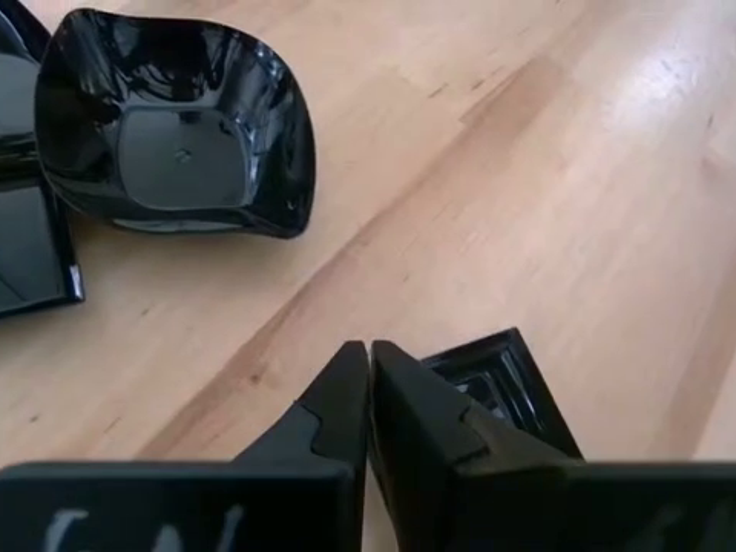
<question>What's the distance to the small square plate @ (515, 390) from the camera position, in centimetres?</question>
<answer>16.2 centimetres.</answer>
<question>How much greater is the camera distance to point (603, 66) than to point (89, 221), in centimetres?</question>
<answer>10.9 centimetres.</answer>
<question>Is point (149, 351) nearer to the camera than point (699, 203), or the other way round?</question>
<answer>Point (149, 351).</answer>
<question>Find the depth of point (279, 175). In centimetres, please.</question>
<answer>16.3 centimetres.</answer>
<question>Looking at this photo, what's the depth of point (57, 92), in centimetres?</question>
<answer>15.0 centimetres.</answer>
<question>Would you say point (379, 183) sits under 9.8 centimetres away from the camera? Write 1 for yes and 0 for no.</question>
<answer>0</answer>
